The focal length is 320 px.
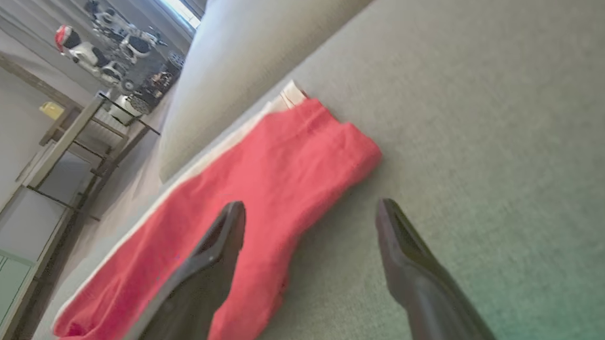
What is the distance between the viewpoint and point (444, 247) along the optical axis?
0.420ft

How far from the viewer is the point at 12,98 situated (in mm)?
2883

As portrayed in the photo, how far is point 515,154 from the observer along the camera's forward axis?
0.427ft

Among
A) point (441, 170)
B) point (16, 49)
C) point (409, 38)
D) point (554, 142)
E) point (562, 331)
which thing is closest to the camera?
point (562, 331)

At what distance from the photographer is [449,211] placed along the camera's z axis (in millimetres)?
135

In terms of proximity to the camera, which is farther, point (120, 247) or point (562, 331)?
point (120, 247)

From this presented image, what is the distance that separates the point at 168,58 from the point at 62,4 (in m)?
1.233

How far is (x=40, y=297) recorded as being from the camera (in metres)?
2.072

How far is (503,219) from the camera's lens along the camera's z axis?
12.0 centimetres

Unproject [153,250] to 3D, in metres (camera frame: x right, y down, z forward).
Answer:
(-0.109, 0.059, 0.234)

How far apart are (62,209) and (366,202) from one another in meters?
2.812

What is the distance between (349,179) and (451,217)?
49 mm

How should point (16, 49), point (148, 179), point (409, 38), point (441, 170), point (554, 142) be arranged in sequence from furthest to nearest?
1. point (16, 49)
2. point (148, 179)
3. point (409, 38)
4. point (441, 170)
5. point (554, 142)

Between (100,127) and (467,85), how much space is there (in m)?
3.566

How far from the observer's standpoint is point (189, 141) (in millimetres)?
613

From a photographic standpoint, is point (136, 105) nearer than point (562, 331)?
No

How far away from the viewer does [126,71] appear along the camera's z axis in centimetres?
315.7

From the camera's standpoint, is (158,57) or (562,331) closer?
(562,331)

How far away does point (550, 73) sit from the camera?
0.140m

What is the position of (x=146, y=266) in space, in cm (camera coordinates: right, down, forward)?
(-11.2, 7.0, 23.0)

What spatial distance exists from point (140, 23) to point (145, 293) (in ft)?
12.721

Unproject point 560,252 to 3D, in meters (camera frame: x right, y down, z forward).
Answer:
(0.086, 0.027, 0.103)

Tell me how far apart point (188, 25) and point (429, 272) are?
154.71 inches
